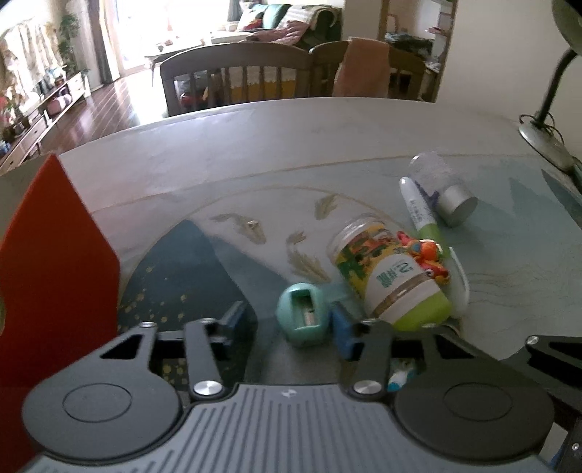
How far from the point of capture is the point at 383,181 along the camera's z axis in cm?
26.0

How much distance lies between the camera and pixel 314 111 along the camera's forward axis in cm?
35.6

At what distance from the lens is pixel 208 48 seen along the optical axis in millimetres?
615

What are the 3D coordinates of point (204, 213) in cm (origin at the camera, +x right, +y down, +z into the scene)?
(-7.1, -2.7, 22.7)

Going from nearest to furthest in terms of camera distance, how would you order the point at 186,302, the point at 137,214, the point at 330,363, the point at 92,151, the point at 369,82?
the point at 330,363
the point at 186,302
the point at 137,214
the point at 92,151
the point at 369,82

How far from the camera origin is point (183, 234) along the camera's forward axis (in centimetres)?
21.1

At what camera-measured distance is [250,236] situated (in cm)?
21.1

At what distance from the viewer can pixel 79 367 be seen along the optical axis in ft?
0.181

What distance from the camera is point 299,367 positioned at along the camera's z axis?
0.150 metres

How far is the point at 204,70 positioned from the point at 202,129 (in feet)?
1.708

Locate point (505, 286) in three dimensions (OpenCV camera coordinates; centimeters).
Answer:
(19.2, 3.8, 18.2)

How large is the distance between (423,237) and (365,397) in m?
0.176

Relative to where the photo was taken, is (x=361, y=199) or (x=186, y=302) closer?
(x=186, y=302)

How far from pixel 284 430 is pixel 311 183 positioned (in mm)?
228

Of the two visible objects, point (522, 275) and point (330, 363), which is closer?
point (330, 363)

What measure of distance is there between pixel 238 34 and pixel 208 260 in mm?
2448

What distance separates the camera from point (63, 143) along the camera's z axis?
191.9 cm

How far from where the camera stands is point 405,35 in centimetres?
248.2

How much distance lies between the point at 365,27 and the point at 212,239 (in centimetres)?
204.9

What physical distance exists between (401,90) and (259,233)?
3.259 m

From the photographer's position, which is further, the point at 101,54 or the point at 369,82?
the point at 101,54

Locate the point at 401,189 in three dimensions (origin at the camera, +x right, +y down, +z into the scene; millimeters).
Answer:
(108, -52, 241)

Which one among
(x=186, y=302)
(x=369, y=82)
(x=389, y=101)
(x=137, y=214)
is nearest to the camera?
(x=186, y=302)
